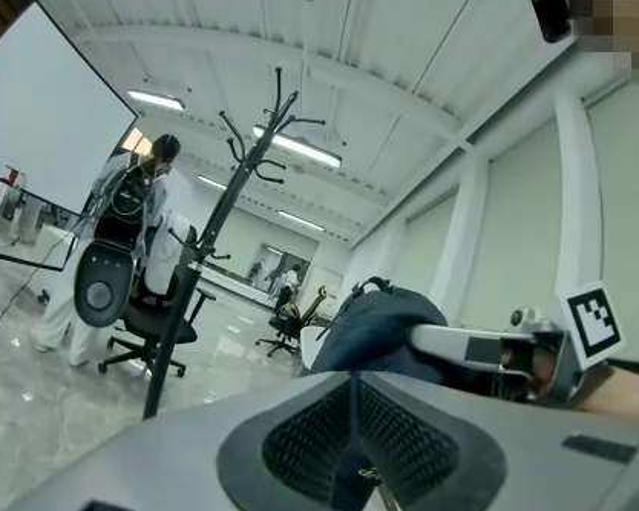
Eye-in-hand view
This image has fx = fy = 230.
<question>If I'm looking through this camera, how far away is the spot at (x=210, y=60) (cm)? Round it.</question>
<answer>Close to 220 centimetres.</answer>
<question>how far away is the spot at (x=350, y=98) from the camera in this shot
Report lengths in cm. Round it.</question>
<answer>That's 211 centimetres.</answer>
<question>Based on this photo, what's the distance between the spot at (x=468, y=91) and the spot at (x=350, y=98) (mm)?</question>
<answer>I'd say 1159 millimetres.</answer>
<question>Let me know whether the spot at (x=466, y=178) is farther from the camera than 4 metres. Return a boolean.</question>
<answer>False</answer>
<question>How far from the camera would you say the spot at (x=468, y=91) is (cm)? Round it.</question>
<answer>Depth: 143 centimetres.</answer>
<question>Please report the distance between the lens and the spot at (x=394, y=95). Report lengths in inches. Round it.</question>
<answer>Around 68 inches.</answer>
